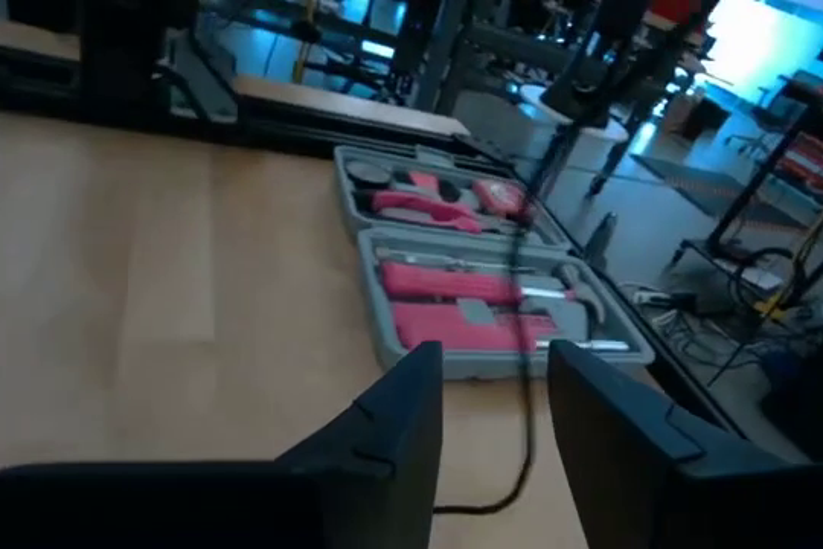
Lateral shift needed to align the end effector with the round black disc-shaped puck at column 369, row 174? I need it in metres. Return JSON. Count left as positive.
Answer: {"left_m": 0.079}
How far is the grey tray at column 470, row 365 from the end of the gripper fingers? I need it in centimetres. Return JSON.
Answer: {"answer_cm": 18.2}
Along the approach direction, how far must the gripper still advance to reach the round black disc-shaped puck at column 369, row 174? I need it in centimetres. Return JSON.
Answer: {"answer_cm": 33.2}
